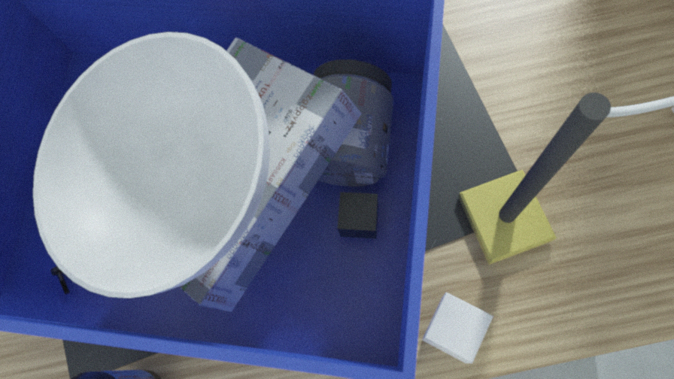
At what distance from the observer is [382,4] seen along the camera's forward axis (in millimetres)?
458

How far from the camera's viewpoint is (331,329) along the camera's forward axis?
493mm

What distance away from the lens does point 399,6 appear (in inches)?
18.01

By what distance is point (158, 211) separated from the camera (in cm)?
38.1

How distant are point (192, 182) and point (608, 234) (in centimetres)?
37.4

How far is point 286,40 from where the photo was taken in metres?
0.530

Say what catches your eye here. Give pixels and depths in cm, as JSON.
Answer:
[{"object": "cube", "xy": [358, 215], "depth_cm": 48.7}, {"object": "bolt", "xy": [61, 279], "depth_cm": 52.3}, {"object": "bowl", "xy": [151, 166], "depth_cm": 39.2}]

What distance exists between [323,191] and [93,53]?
0.307 meters

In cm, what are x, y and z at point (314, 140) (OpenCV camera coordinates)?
(-1.7, -3.7, 41.0)

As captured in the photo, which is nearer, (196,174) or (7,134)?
(196,174)

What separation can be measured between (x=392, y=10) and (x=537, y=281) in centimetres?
27.3

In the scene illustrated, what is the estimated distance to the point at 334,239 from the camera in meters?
0.518

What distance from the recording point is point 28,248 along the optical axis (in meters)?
0.544

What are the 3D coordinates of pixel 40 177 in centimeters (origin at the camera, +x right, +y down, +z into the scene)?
(-19.5, -0.8, 35.9)

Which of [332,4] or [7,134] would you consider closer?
[332,4]

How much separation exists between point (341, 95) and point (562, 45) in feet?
0.937

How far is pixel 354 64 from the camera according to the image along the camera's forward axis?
483 mm

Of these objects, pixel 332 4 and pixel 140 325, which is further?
pixel 140 325
